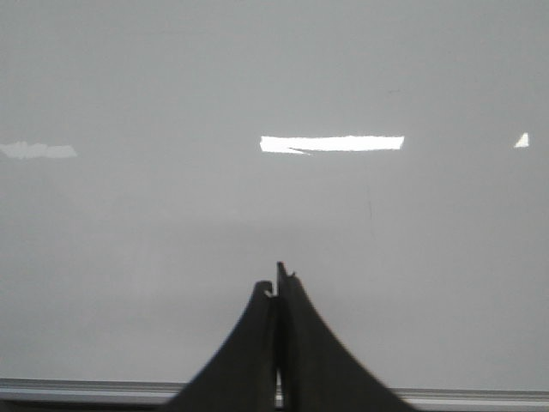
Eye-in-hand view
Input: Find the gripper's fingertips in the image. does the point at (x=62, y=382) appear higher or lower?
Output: Lower.
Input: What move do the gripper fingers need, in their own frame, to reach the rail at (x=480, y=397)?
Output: Right by 16.5 cm; down by 20.4 cm; forward by 17.0 cm.
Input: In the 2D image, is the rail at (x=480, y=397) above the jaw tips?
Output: No.
